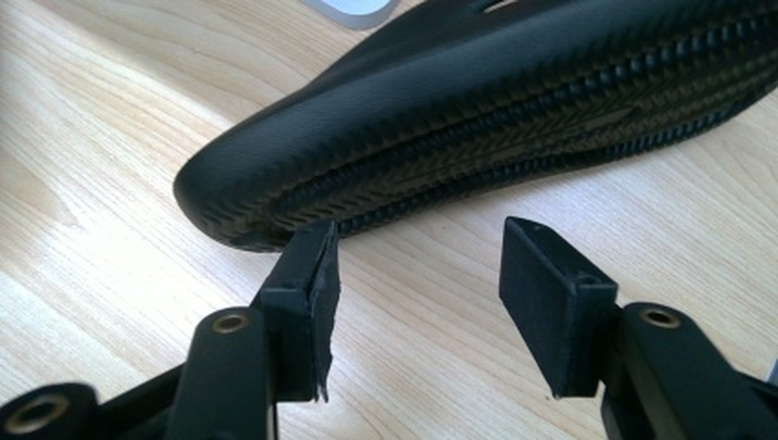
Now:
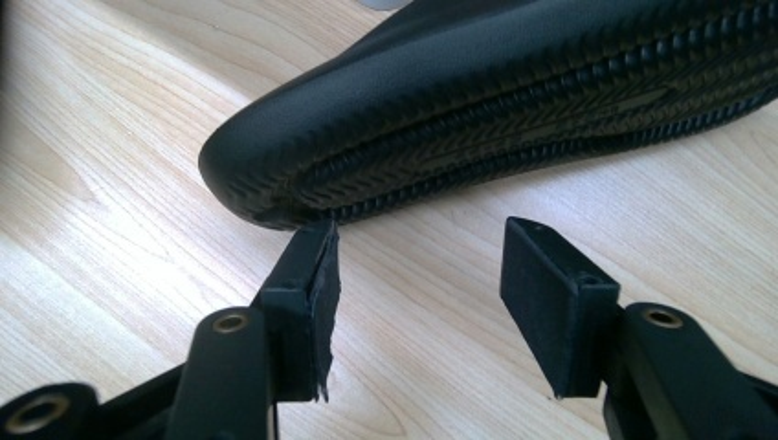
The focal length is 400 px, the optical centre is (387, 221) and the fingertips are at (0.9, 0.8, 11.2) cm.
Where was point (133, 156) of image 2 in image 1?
[115, 179]
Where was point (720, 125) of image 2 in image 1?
[692, 137]
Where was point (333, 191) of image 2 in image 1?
[307, 215]
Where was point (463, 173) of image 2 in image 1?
[437, 192]
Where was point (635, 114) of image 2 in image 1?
[604, 131]
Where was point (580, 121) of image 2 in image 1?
[549, 141]
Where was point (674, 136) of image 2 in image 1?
[646, 149]
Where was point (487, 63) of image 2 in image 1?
[464, 87]
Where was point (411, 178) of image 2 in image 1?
[385, 200]
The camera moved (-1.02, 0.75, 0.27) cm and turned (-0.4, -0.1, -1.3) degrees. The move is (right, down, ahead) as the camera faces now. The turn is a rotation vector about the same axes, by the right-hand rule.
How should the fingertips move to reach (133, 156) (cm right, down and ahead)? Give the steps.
Match in image 1: (115, 179)
Lens distortion: small
Without the rotation = (115, 179) rotated by (0.4, 0.1, 1.3) degrees = (117, 170)
Shift in x = 117 - 133 = -16 px
Pixels from centre = 117 - 387 = -270 px
Depth = (focal length × move right - pixels from centre × move ahead) / shift = (400 × (-1.02) - (-270) × 0.27) / (-16) = (-408 - (-72.9)) / (-16) = -335.1 / (-16) = 20.9 cm
Right of the camera = (x - centre x) × depth / focal length = (133 - 387) × 20.9 / 400 = -13.3 cm
Down from the camera = (y - centre y) × depth / focal length = (156 - 221) × 20.9 / 400 = -3.4 cm
From the fingertips = (right, down, depth) - fingertips = (-13.3, -3.4, 20.9) - (0.9, 0.8, 11.2) = (-14.2, -4.2, 9.7) cm
If I closed now, would that point be between the fingertips? no
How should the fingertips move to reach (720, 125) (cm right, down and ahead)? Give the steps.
Match in image 1: (692, 137)
Lens distortion: small
Without the rotation = (692, 137) rotated by (0.4, 0.1, 1.3) degrees = (695, 141)
Shift in x = 695 - 720 = -25 px
Pixels from centre = 695 - 387 = 308 px
Depth = (focal length × move right - pixels from centre × move ahead) / shift = (400 × (-1.02) - 308 × 0.27) / (-25) = (-408 - 83.16) / (-25) = -491.16 / (-25) = 19.6 cm
Right of the camera ≈ 16.5 cm
Down from the camera ≈ -4.7 cm
From the fingertips = (right, down, depth) - fingertips = (16.5, -4.7, 19.6) - (0.9, 0.8, 11.2) = (15.6, -5.5, 8.4) cm
If I closed now, would that point be between the fingertips? no
